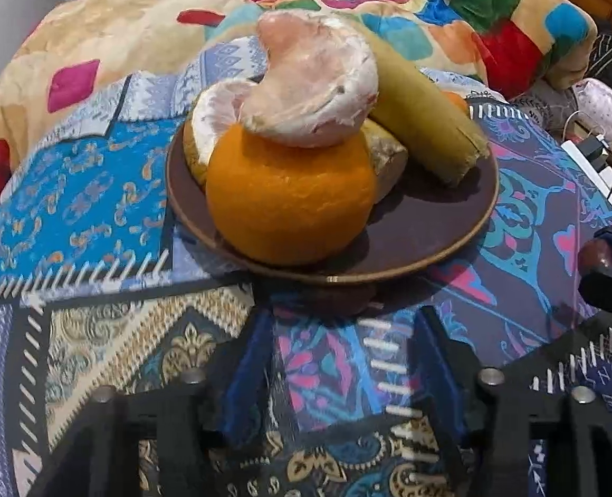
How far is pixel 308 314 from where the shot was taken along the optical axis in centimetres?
13.8

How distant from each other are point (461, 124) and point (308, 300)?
0.113m

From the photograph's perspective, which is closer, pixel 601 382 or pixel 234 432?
pixel 234 432

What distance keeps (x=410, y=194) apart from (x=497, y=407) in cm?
12.9

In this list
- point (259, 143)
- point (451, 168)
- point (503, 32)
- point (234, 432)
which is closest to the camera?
point (234, 432)

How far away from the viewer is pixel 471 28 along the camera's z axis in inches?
17.29

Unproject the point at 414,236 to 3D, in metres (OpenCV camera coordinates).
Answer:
(0.051, -0.005, 0.146)

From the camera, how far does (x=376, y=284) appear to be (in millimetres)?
145

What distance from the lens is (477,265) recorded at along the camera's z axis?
14.9cm

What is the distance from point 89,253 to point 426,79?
0.671 feet

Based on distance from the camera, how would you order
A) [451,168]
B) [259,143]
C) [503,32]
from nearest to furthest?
[259,143], [451,168], [503,32]

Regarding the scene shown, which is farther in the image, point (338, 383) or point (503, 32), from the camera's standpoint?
point (503, 32)

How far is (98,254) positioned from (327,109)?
0.146 m

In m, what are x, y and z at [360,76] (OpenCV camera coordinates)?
(0.017, -0.057, 0.095)

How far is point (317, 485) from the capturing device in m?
0.097

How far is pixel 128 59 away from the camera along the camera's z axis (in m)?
0.345

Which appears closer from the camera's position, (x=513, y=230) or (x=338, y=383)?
(x=338, y=383)

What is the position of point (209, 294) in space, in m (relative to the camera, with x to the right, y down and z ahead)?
(-0.044, 0.021, 0.143)

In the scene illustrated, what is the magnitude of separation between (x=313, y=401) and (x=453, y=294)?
0.080m

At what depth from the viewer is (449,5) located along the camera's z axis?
0.504 metres

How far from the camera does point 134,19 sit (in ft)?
1.441

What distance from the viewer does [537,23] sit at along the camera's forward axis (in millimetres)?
356

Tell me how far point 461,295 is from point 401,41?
457 millimetres
